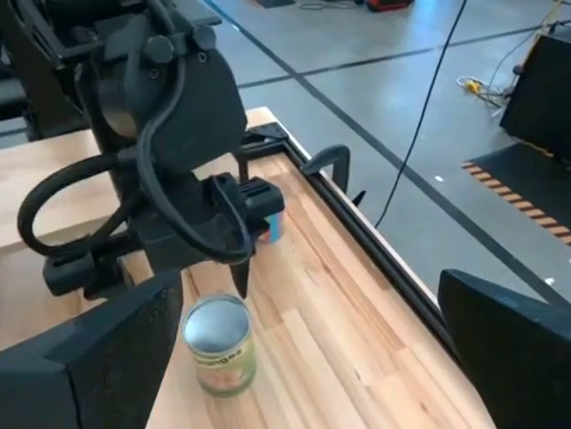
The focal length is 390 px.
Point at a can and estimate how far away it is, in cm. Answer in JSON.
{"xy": [218, 319], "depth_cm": 38.2}
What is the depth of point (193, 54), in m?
0.194
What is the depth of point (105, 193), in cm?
44.0
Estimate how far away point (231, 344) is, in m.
0.362
